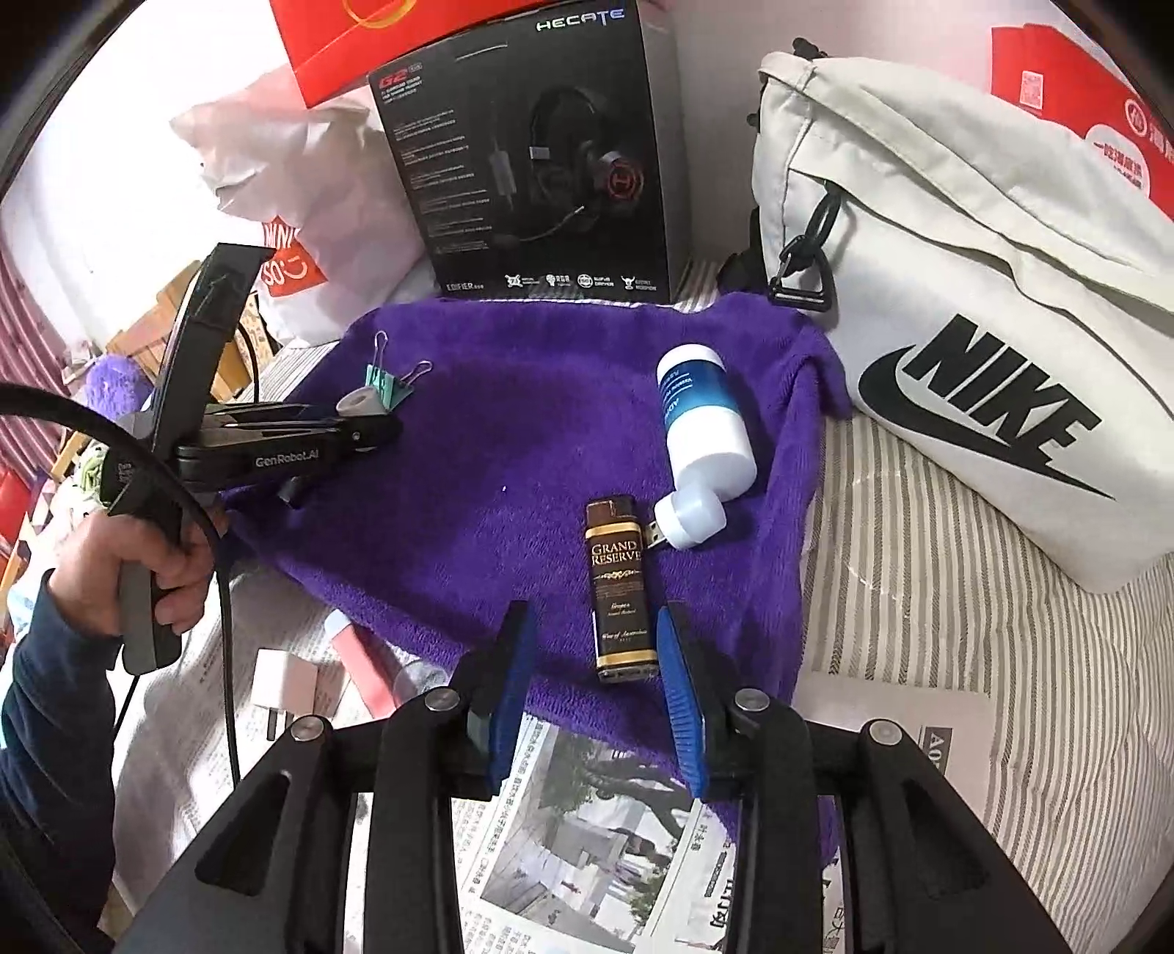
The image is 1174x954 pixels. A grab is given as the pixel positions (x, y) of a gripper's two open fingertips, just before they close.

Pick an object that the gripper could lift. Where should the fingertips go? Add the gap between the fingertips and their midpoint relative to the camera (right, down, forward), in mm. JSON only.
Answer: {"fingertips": [[642, 454], [763, 452]], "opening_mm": 57, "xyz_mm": [50, -22, 206]}

